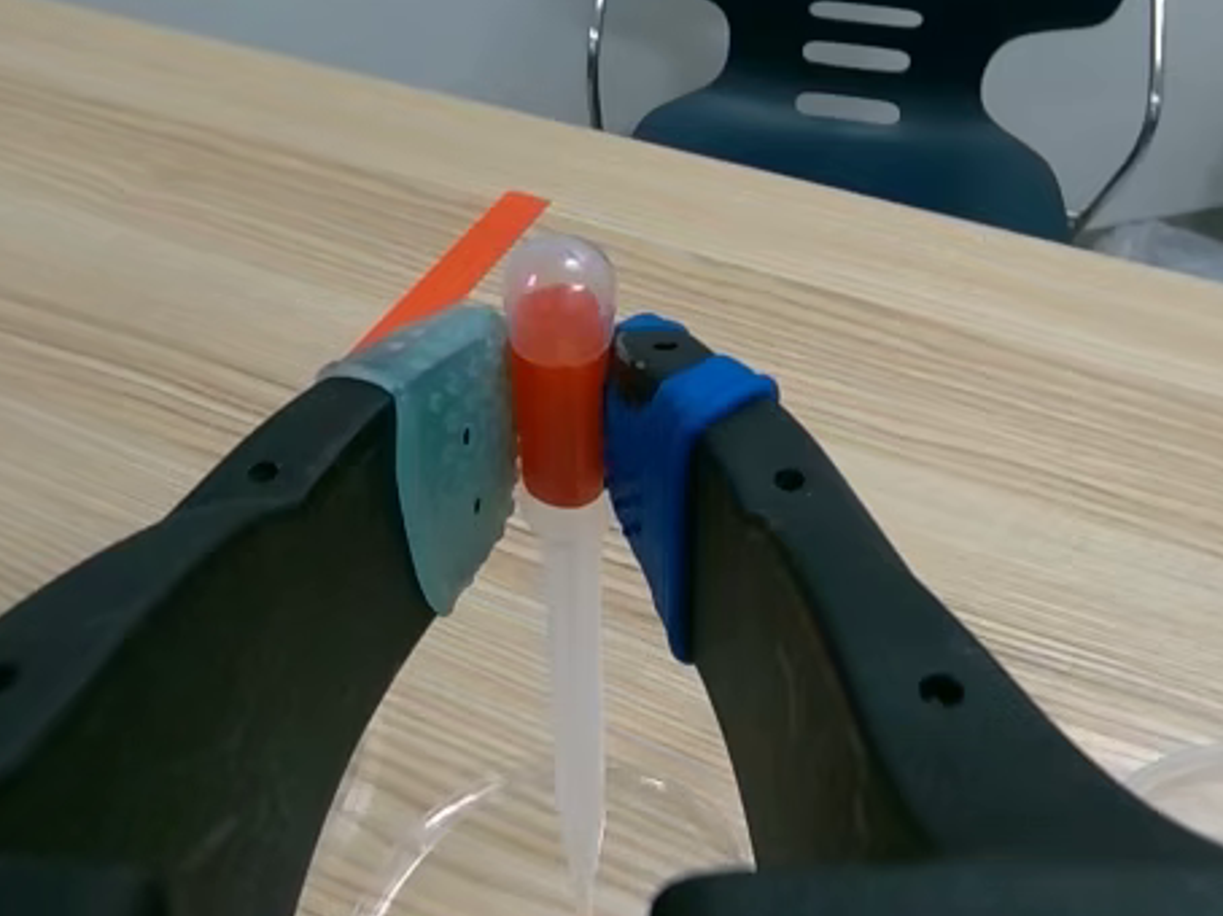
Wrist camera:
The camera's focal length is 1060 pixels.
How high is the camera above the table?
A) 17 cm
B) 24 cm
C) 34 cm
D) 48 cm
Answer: B
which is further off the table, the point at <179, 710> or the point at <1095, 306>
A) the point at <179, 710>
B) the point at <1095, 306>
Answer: A
